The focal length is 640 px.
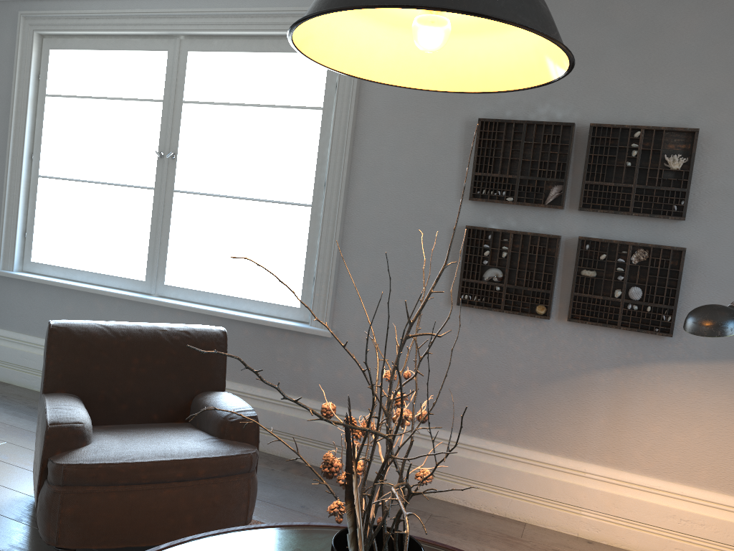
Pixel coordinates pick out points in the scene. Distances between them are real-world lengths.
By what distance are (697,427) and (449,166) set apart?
5.66 ft

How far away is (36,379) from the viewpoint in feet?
14.3

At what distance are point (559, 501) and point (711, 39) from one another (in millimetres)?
2287

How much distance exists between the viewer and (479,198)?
323 cm

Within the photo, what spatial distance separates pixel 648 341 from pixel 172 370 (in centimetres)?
224

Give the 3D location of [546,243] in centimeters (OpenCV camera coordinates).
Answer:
(89, -14, 315)

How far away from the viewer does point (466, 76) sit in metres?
1.34

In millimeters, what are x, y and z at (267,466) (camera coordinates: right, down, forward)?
(-551, 1075, 3501)

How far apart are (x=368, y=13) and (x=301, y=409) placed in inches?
108

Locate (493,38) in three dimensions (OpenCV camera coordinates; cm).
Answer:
(25, -47, 127)

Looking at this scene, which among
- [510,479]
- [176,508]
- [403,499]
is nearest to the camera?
[403,499]

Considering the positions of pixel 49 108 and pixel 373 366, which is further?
pixel 49 108

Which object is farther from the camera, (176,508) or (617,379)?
(617,379)

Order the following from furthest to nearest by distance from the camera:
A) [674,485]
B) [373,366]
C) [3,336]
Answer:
1. [3,336]
2. [373,366]
3. [674,485]

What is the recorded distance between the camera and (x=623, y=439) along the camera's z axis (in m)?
3.05

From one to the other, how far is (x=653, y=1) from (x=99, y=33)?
131 inches

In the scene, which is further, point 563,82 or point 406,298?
point 406,298

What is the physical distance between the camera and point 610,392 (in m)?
3.07

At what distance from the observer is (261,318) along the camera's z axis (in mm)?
3702

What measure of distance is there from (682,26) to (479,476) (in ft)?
7.78

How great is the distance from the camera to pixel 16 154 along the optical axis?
441 cm

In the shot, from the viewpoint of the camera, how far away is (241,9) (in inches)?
147

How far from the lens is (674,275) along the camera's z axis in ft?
9.66
